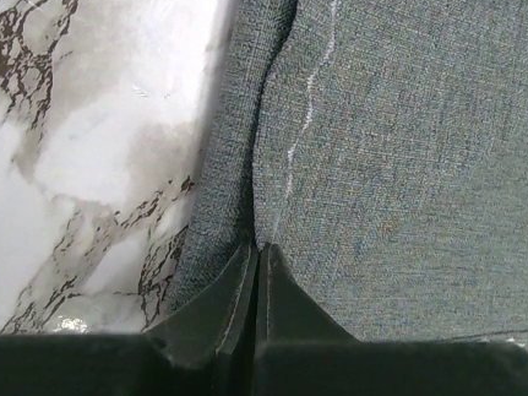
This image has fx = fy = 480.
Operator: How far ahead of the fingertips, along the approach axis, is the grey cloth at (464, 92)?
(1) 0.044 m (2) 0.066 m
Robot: 2
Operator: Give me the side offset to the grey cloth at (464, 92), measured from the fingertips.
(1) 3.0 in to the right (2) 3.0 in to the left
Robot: 1
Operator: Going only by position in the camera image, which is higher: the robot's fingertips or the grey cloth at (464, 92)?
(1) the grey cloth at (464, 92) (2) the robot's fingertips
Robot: 1
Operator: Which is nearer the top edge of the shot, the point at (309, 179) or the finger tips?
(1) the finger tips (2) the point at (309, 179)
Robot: 2
